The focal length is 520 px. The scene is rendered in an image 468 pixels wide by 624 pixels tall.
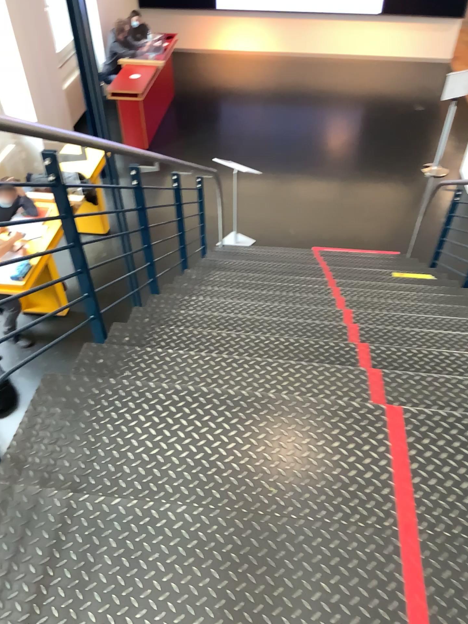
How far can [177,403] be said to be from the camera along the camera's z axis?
172cm

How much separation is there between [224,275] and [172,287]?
1.88 feet

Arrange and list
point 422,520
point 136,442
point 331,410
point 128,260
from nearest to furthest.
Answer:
point 422,520 → point 136,442 → point 331,410 → point 128,260

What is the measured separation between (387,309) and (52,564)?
2.32 metres

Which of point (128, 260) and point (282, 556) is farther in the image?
point (128, 260)

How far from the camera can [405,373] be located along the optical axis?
2045 mm

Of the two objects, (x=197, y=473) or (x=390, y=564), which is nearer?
(x=390, y=564)

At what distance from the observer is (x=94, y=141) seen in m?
1.77

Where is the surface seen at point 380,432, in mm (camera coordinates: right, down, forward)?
(446, 365, 1586)

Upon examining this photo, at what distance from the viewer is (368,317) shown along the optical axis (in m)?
2.85

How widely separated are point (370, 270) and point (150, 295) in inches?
88.1

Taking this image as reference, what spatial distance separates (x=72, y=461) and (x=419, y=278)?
11.7 ft

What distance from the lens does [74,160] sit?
6.26 ft

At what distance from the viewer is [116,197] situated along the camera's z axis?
8.32 feet

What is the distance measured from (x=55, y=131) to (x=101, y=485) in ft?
3.40

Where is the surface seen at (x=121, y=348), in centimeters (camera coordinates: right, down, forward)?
(-48, 16, 222)

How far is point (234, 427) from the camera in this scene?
62.8 inches

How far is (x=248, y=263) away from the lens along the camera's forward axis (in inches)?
178

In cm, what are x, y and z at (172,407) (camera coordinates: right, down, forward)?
(-20, 31, 169)

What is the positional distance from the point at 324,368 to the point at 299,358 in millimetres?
134

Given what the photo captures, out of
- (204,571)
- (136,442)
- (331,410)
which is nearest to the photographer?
(204,571)

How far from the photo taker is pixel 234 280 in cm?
374

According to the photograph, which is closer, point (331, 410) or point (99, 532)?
point (99, 532)
